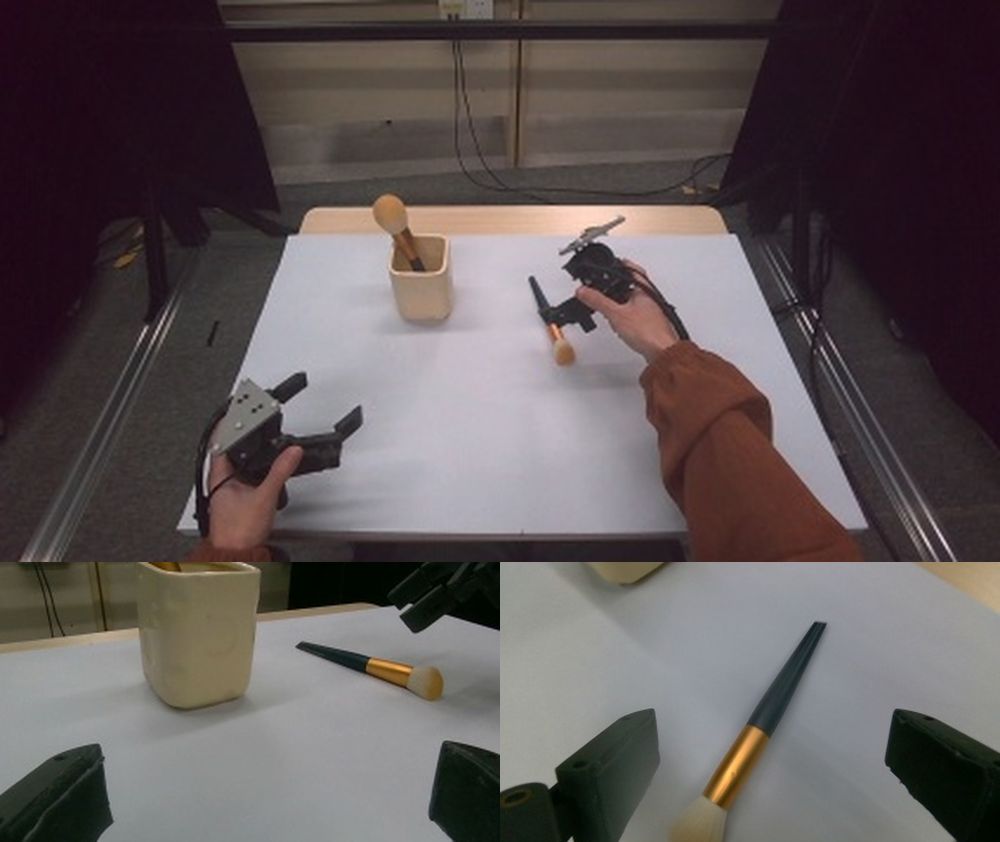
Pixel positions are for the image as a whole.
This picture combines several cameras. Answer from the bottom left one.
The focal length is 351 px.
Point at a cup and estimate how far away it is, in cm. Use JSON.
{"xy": [195, 630], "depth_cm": 25.4}
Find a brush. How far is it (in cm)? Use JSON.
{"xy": [376, 667], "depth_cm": 37.3}
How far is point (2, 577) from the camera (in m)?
1.162
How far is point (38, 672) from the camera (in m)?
0.340
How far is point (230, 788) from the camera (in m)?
0.223
